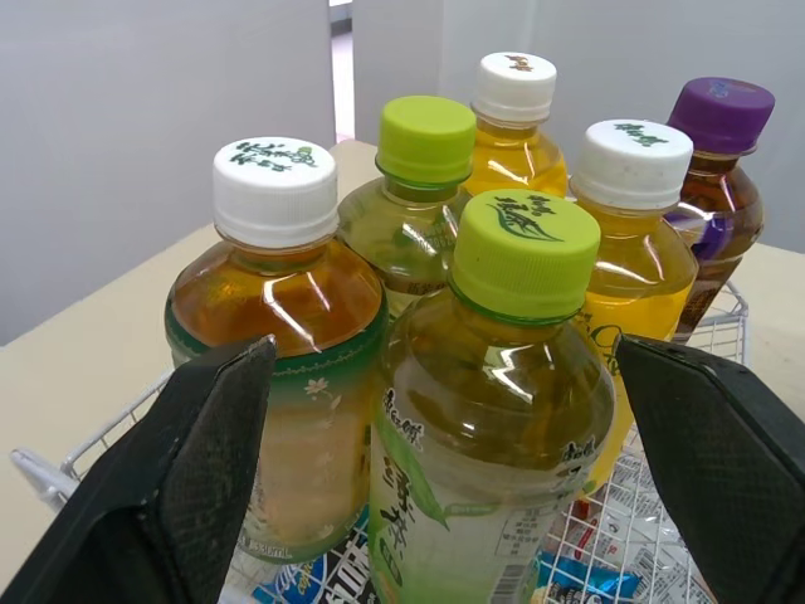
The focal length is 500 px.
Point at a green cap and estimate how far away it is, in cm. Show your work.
Position in the image: (425, 144)
Endpoints: (378, 135), (473, 144)
Apparent span = sqrt((473 - 378)^2 + (144 - 135)^2) = 95 px
Actual span ≈ 3.1 cm
Distance from the camera = focal length * actual span / apparent span = 500 * 3.1 / 95 = 16.3 cm
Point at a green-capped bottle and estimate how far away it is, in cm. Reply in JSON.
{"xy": [493, 414], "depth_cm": 11.3}
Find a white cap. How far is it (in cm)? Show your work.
Position in the image: (272, 181)
Endpoints: (214, 193), (336, 193)
Apparent span = 336 - 214 = 122 px
Actual span ≈ 3.0 cm
Distance from the camera = focal length * actual span / apparent span = 500 * 3.0 / 122 = 12.3 cm
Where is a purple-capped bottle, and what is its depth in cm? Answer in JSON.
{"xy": [722, 112], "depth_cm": 17.8}
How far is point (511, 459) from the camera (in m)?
0.113
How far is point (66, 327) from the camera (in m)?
0.508
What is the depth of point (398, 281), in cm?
16.4
